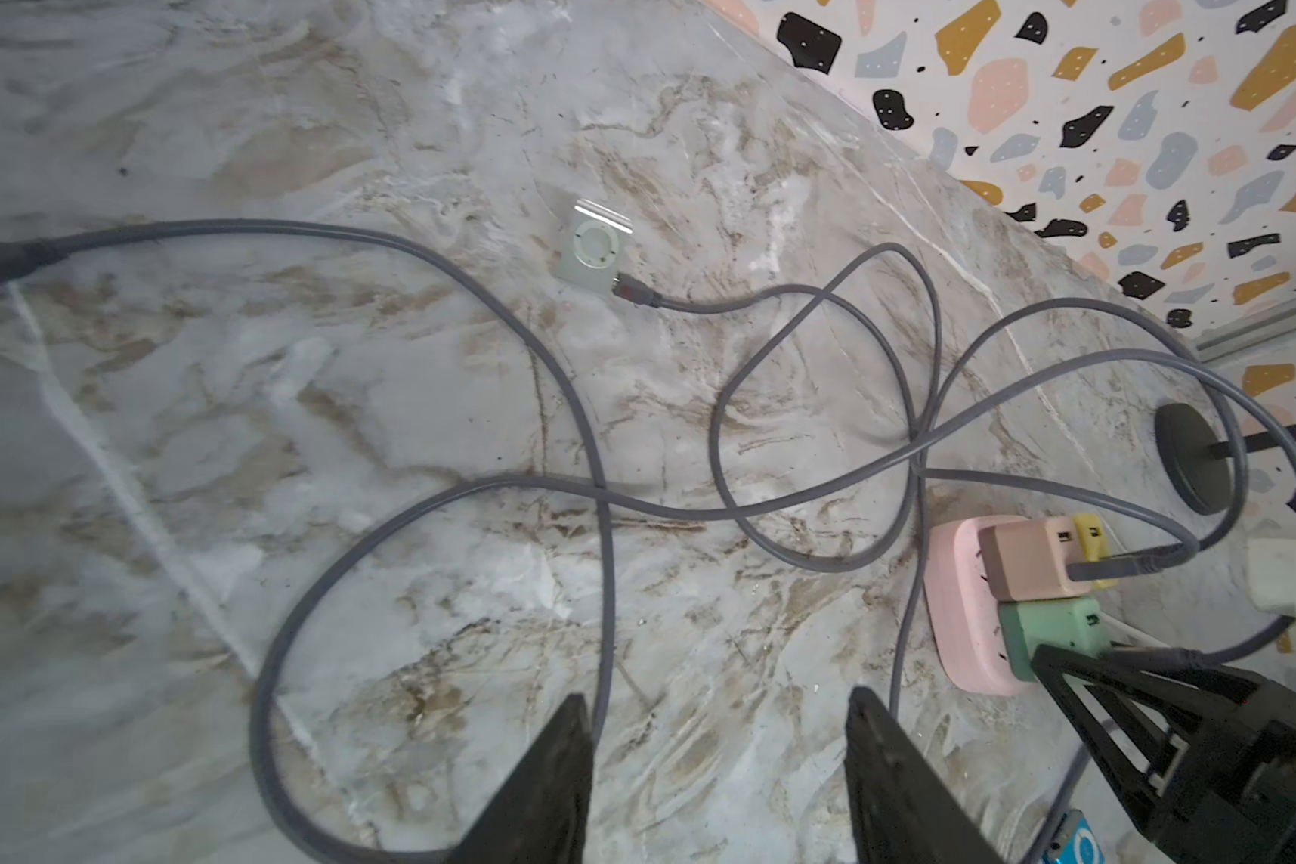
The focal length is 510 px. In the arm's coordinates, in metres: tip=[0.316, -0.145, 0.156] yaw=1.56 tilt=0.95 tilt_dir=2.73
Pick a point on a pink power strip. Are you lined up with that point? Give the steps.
Pink power strip: at (960, 594)
Where the gripper would land if it went straight down: (552, 678)
Error right in the picture ≈ 0.227 m
Error up in the picture ≈ 0.038 m
Picture right, in the arm's axes = (cos(yaw), sin(yaw)) = (cos(1.56), sin(1.56)) = (0.011, 1.000)
Picture up, in the arm's axes = (-sin(yaw), cos(yaw)) = (-1.000, 0.011)
Move = error right * picture right + error up * picture up = 0.227 * (0.011, 1.000) + 0.038 * (-1.000, 0.011) = (-0.036, 0.227) m
New position = tip + move = (0.316, -0.145) + (-0.036, 0.227) = (0.280, 0.082) m
Length of the move = sqrt((-0.036)^2 + 0.227^2) = 0.230 m
Lined up (within 0.02 m)? 0.230 >= 0.02, so no
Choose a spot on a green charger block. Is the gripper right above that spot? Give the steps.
Green charger block: at (1060, 623)
Where the gripper would land if it went straight down: (552, 678)
Error right in the picture ≈ 0.251 m
Error up in the picture ≈ 0.022 m
Picture right, in the arm's axes = (cos(yaw), sin(yaw)) = (cos(1.56), sin(1.56)) = (0.011, 1.000)
Picture up, in the arm's axes = (-sin(yaw), cos(yaw)) = (-1.000, 0.011)
Move = error right * picture right + error up * picture up = 0.251 * (0.011, 1.000) + 0.022 * (-1.000, 0.011) = (-0.019, 0.251) m
New position = tip + move = (0.316, -0.145) + (-0.019, 0.251) = (0.297, 0.106) m
Length of the move = sqrt((-0.019)^2 + 0.251^2) = 0.252 m
Lined up (within 0.02 m)? 0.252 >= 0.02, so no
